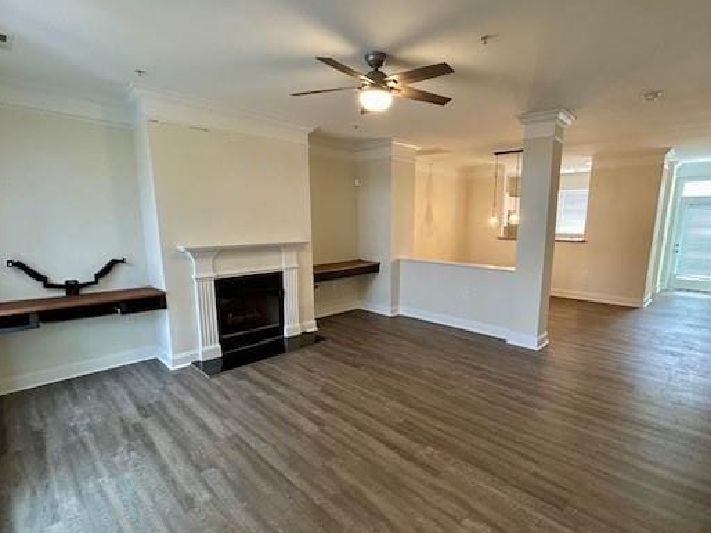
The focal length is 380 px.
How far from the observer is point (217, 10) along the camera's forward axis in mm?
2235

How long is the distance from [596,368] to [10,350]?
5673 mm

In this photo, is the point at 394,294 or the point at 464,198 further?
the point at 464,198

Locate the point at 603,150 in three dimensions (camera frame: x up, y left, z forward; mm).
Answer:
(1854, -4012, 5920)

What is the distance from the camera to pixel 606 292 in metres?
6.76

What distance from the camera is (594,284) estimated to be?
692 cm

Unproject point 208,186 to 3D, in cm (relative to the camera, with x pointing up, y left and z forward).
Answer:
(84, 155, 417)

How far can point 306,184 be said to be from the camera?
4998mm

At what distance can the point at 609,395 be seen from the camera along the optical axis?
3.20 m

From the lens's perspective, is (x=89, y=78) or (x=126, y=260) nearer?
(x=89, y=78)

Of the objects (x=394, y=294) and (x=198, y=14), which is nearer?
(x=198, y=14)

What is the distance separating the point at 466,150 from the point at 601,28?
4.19 m

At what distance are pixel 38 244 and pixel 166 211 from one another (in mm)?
1130

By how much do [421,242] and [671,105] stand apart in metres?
4.51

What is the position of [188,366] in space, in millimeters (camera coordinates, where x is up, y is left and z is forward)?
(-1071, 1752, 4058)

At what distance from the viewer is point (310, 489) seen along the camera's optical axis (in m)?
2.18

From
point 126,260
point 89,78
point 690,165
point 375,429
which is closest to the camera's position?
point 375,429

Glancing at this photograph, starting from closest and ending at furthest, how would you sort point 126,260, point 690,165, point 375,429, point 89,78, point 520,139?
point 375,429, point 89,78, point 126,260, point 520,139, point 690,165

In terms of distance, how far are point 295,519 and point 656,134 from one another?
604 cm

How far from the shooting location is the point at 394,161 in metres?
5.78

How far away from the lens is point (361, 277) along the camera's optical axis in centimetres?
641

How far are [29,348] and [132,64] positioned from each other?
2.71m

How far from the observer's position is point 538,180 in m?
4.19
